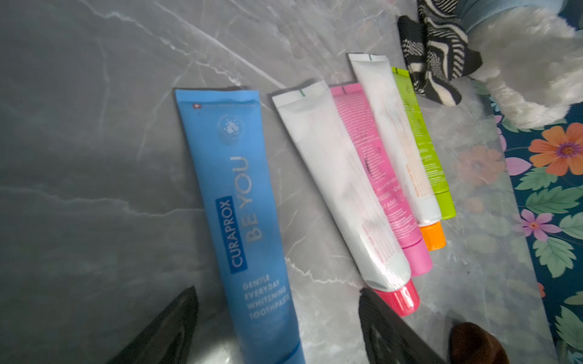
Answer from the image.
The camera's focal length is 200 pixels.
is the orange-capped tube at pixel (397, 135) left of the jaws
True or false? false
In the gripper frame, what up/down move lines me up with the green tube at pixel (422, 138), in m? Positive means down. -0.037
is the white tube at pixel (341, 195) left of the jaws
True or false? false
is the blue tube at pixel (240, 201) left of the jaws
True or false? true
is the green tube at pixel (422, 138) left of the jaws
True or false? false
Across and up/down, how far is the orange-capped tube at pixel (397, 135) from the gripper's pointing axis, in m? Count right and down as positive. 0.095, -0.044
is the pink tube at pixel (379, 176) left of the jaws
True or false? false
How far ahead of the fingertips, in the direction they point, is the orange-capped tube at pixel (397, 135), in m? 0.105
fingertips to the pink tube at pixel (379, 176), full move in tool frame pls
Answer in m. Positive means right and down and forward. 0.072, -0.022, 0.076
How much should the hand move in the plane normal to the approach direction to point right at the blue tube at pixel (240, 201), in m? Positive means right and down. -0.021, -0.036
